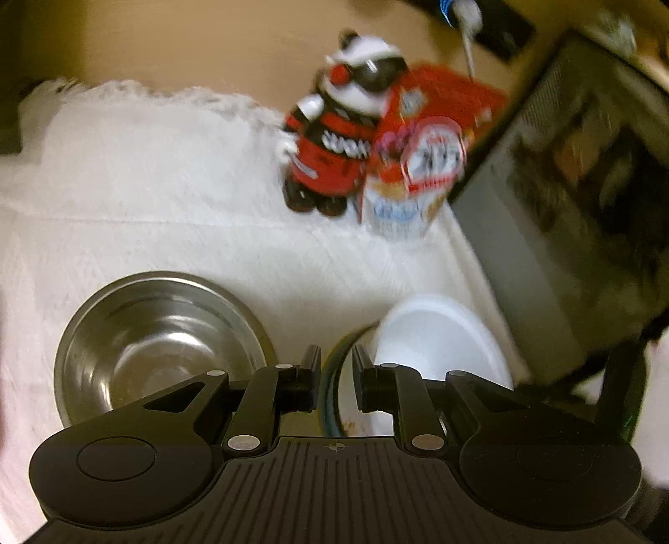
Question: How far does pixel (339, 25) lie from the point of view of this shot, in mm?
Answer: 308 mm

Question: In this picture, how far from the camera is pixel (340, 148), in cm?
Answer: 33.1 cm

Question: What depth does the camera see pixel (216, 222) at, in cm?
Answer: 35.2 cm

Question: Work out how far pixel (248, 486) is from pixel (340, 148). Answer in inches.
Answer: 13.3 in

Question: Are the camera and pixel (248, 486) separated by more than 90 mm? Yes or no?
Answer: no

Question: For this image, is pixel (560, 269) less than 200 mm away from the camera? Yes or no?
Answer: no

